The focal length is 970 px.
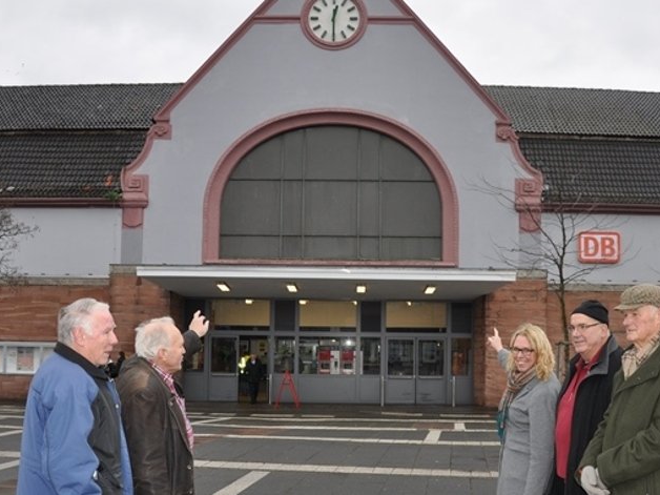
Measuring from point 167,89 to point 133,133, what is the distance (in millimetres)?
6597

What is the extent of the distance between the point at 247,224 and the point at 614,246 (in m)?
11.4

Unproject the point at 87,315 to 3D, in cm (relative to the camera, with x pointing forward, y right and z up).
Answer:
(530, -132, -37)

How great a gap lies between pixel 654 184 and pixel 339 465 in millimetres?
20040

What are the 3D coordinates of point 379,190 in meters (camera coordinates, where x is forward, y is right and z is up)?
(28.50, 1.47, 1.67)

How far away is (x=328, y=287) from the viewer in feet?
90.2

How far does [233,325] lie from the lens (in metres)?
30.6

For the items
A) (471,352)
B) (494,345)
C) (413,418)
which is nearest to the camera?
(494,345)

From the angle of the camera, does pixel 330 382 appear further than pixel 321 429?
Yes

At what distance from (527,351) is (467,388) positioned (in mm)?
24247

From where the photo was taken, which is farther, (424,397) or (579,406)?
(424,397)

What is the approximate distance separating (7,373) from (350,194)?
11.6 m

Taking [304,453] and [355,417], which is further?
[355,417]

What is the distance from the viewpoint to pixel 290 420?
76.7ft

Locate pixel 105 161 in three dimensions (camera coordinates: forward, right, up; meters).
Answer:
(31.29, -7.22, 2.77)

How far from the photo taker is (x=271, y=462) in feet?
48.2

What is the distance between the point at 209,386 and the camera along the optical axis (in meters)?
30.4

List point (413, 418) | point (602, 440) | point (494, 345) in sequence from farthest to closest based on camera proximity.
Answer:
point (413, 418)
point (494, 345)
point (602, 440)

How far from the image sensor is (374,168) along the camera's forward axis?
93.8 feet

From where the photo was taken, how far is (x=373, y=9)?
29139mm

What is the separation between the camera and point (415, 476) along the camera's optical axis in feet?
44.0

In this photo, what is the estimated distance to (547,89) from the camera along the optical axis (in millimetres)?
38774

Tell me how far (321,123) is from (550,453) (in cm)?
2313
